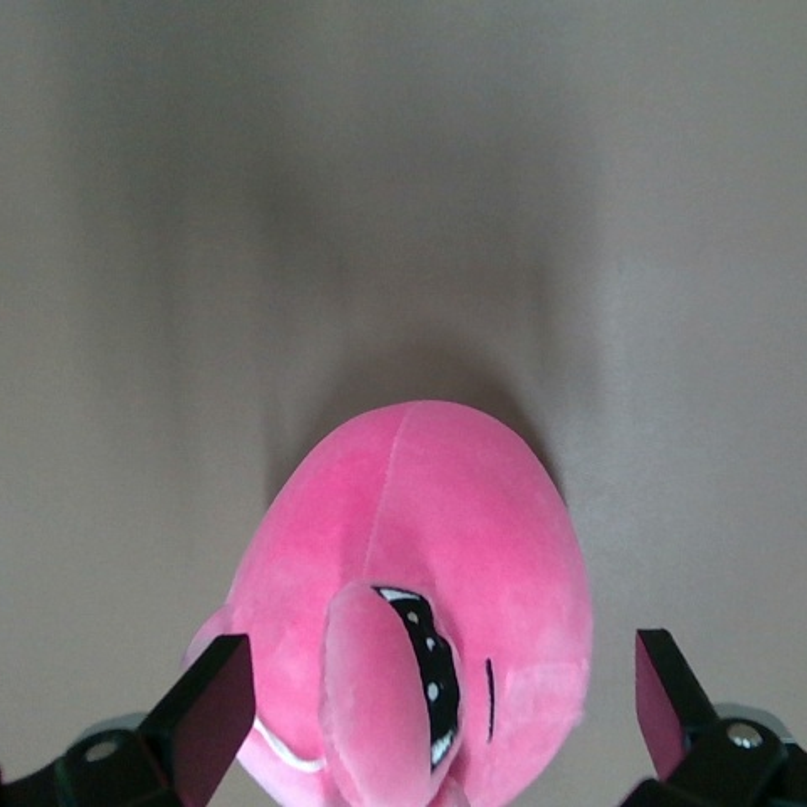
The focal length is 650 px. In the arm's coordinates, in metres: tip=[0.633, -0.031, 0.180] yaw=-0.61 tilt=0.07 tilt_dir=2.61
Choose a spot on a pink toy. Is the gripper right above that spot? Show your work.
Pink toy: at (407, 597)
Going straight down, the gripper lands at: (468, 555)
Error right in the image ≈ -0.015 m
Error up in the image ≈ -0.002 m
Image right, in the arm's axes = (cos(yaw), sin(yaw)) = (cos(-0.61), sin(-0.61)) = (0.820, -0.573)
Image up, in the arm's axes = (-sin(yaw), cos(yaw)) = (0.573, 0.820)
Move = error right · image right + error up · image up = -0.015 · (0.820, -0.573) + (-0.002) · (0.573, 0.820) = (-0.013, 0.007) m
Target = tip + move = (0.633, -0.031) + (-0.013, 0.007) = (0.620, -0.024) m
Distance to move = √((-0.013)² + 0.007²) = 0.015 m
Lined up (within 0.02 m)? 0.015 < 0.02, so yes
